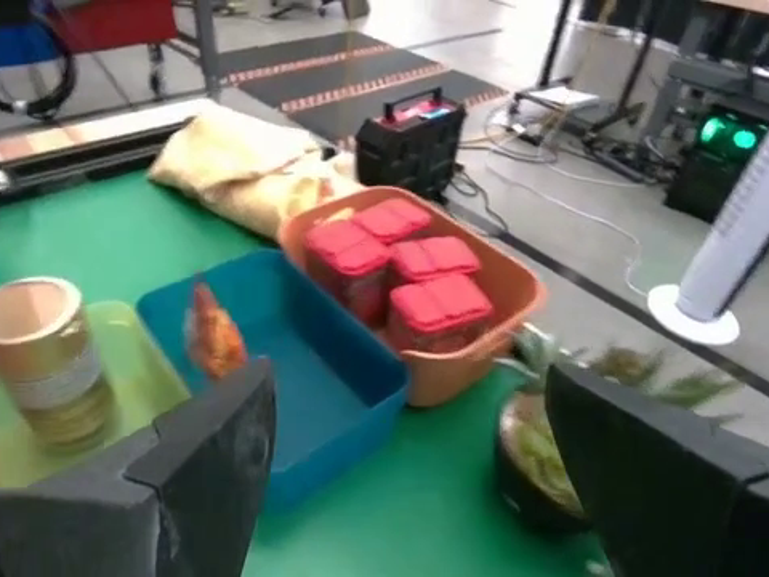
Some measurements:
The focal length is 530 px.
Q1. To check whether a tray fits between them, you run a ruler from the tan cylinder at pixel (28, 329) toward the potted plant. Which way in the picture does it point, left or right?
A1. Right

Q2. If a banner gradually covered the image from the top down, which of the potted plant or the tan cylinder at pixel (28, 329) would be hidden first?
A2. The tan cylinder

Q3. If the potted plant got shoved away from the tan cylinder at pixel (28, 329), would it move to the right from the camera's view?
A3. Yes

